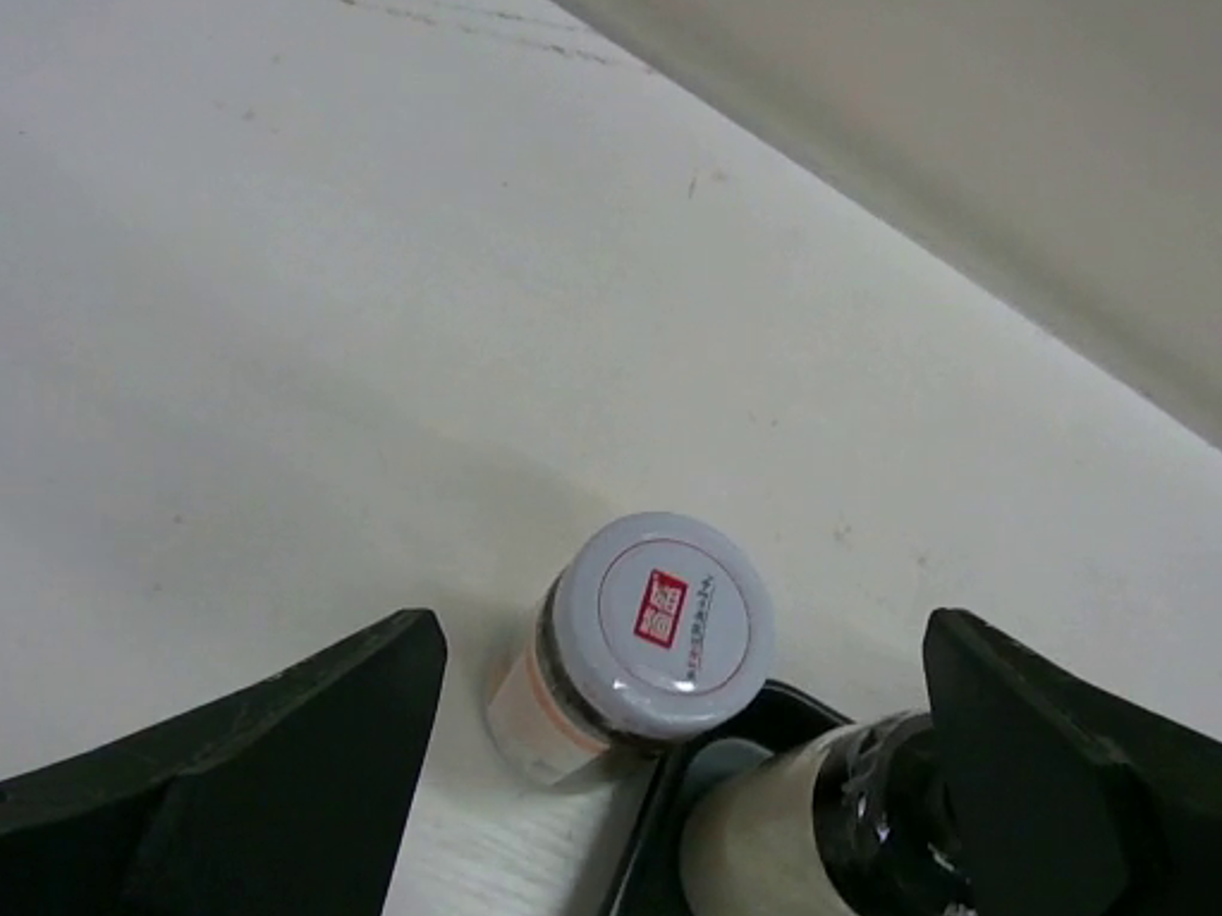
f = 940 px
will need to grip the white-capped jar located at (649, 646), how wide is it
0.056 meters
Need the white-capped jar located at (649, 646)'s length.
0.084 meters
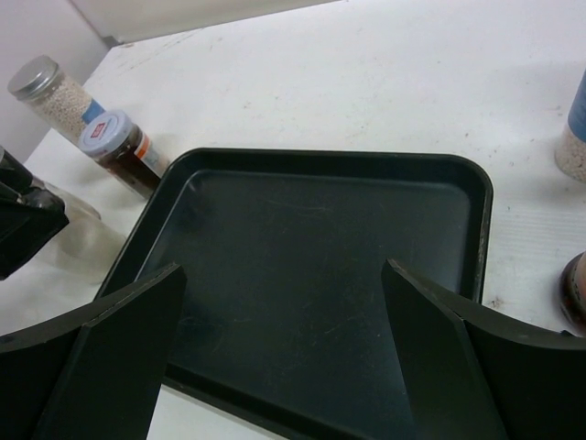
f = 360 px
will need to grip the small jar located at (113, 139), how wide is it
0.056 meters
